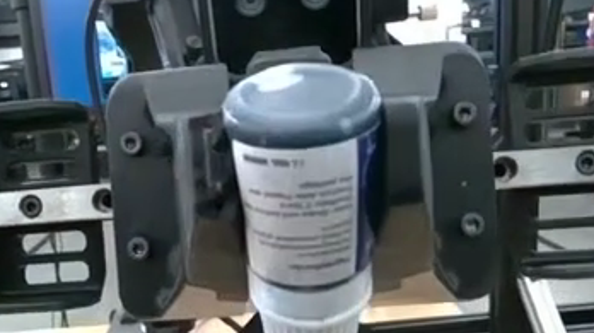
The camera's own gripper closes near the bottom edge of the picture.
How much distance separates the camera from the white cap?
8 cm
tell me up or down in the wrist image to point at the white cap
Up
